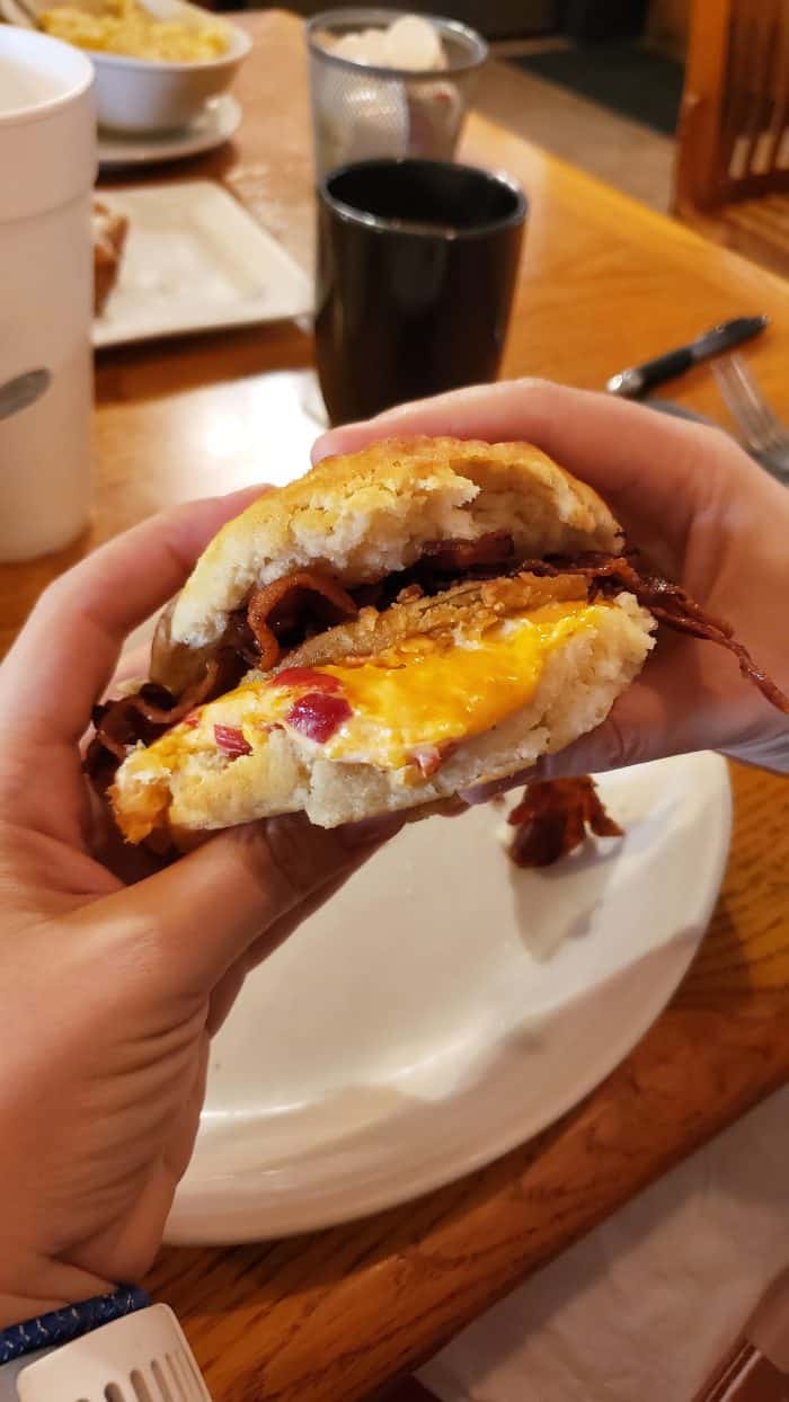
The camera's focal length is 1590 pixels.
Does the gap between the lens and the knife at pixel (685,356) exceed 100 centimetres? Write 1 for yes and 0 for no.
0

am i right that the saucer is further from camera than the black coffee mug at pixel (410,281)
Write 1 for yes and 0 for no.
1

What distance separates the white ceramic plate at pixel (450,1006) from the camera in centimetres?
52 centimetres

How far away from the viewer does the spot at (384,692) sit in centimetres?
43 centimetres

